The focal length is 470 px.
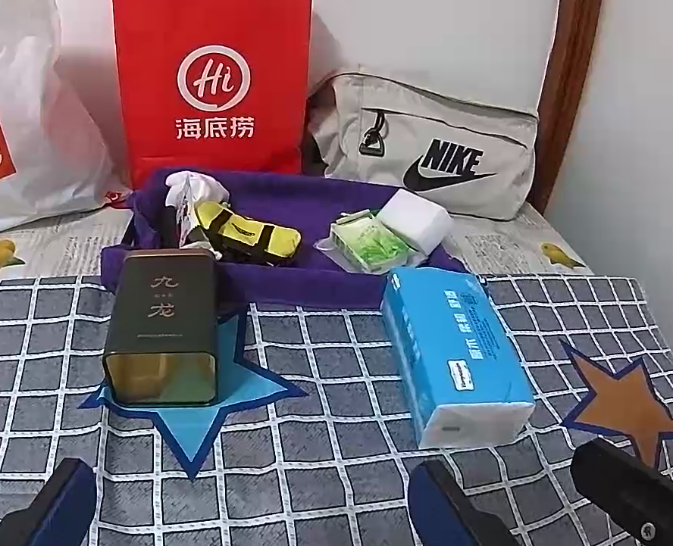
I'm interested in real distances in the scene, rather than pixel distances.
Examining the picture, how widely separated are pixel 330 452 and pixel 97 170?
1.420 feet

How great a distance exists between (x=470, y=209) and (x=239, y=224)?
13.70 inches

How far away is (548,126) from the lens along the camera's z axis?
801 mm

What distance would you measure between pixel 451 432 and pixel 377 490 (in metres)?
0.070

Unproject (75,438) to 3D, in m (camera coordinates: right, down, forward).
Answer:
(-0.184, 0.116, 0.278)

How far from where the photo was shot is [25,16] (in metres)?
0.340

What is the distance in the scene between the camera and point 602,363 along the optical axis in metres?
0.454

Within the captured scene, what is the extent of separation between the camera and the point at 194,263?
367 mm

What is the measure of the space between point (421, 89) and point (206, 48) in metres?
0.284

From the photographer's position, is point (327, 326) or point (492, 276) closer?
point (327, 326)

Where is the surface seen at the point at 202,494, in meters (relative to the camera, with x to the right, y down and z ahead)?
(-0.084, 0.142, 0.267)

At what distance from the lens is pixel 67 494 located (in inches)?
3.23

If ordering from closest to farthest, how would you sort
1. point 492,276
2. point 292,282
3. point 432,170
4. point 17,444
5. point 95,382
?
point 17,444, point 95,382, point 292,282, point 492,276, point 432,170

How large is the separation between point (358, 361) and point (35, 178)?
39.7 centimetres

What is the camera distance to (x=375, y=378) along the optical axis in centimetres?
38.4

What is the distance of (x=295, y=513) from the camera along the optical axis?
0.270 meters

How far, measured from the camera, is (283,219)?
0.553 meters

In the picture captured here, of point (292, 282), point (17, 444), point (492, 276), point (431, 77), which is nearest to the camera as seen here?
point (17, 444)

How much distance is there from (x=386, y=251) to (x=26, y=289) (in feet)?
1.175

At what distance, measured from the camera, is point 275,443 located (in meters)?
0.311

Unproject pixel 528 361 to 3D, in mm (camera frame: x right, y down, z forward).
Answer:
(195, 81, 433)

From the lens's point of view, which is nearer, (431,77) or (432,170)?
(432,170)

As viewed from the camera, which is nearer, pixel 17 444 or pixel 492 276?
pixel 17 444
